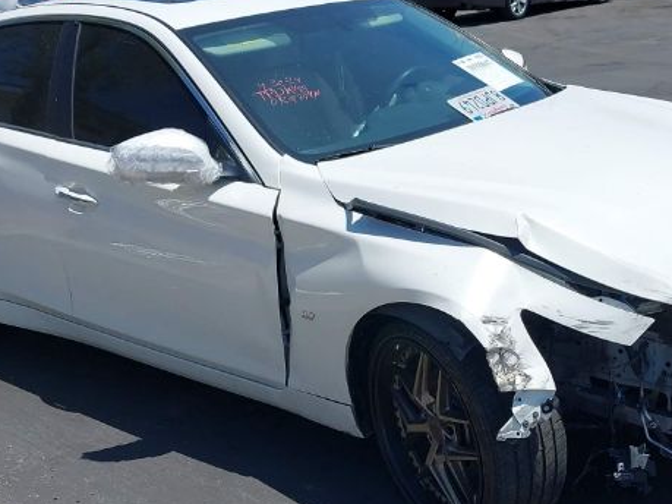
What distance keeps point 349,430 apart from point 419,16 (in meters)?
2.14

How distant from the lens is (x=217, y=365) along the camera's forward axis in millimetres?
4250

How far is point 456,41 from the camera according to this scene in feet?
16.3

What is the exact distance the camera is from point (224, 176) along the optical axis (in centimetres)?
406

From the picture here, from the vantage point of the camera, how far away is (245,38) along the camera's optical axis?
4.48 metres

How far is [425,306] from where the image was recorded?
3356 mm

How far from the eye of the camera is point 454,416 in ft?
11.3

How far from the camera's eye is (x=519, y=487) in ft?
10.8

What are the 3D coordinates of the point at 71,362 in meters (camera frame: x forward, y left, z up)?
(5.60, 1.32, -0.56)

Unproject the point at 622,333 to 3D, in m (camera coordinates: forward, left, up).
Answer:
(3.16, -0.84, -0.24)

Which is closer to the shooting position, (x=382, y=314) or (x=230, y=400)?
(x=382, y=314)

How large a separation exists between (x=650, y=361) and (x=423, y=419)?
77 centimetres

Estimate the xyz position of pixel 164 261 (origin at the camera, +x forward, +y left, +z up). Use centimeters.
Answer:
(428, 65, -4)

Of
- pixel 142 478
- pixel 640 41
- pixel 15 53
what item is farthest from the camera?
pixel 640 41

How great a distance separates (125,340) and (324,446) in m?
0.95

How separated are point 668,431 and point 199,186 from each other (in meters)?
1.87

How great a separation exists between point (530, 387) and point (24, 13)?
3.25m

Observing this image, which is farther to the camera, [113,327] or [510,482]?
[113,327]

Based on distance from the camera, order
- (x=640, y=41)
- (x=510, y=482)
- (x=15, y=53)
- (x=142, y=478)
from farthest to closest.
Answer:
1. (x=640, y=41)
2. (x=15, y=53)
3. (x=142, y=478)
4. (x=510, y=482)

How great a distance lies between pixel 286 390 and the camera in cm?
400

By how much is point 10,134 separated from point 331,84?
1584 millimetres

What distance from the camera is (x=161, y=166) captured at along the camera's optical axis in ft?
13.0

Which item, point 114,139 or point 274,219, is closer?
point 274,219
